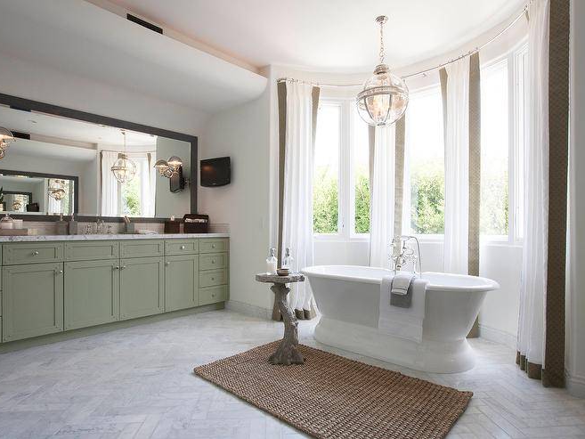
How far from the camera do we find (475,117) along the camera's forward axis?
11.4ft

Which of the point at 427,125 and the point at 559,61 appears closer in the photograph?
the point at 559,61

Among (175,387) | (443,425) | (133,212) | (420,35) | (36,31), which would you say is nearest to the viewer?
(443,425)

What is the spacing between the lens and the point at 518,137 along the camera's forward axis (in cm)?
328

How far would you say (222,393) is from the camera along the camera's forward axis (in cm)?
233

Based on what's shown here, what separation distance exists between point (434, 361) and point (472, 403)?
490 millimetres

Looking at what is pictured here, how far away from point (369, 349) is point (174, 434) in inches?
67.2

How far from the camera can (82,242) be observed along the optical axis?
3431 mm

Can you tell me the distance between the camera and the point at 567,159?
7.90ft

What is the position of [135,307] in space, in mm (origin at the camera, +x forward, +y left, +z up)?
(3802, 1664, -936)

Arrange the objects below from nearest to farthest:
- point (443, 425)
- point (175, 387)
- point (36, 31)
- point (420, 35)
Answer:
point (443, 425)
point (175, 387)
point (36, 31)
point (420, 35)

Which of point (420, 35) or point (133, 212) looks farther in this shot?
point (133, 212)

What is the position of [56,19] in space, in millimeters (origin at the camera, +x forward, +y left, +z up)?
(2701, 1784, 1514)

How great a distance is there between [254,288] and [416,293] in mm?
2198

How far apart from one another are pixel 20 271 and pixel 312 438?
110 inches

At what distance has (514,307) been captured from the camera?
3252mm

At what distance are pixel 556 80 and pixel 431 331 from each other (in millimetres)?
1957

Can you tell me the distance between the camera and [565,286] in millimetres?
2413

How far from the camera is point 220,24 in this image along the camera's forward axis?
11.2 feet

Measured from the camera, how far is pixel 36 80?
347cm

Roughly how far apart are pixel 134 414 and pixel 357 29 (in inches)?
142

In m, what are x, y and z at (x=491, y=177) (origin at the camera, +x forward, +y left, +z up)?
(3.55, -1.95, 0.41)
